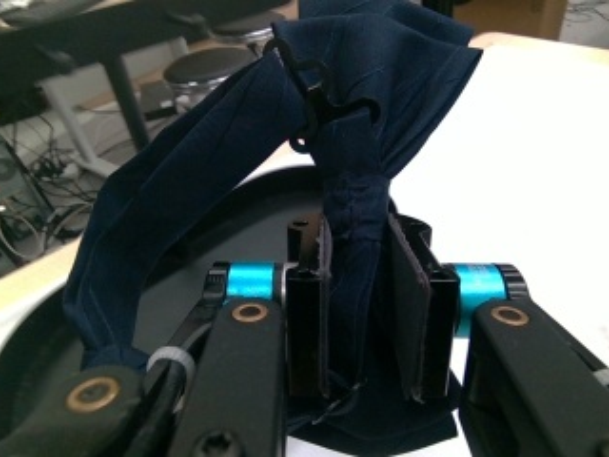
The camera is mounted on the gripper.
viewer distance to the tray at pixel (27,362):
0.280 m.
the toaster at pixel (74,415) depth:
Not visible.
d(the spot at pixel (408,419), the spot at pixel (314,381)):
0.023 m.
the spot at pixel (571,145) distance to camera:
0.400 m.
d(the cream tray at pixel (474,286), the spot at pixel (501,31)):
No cream tray in view.
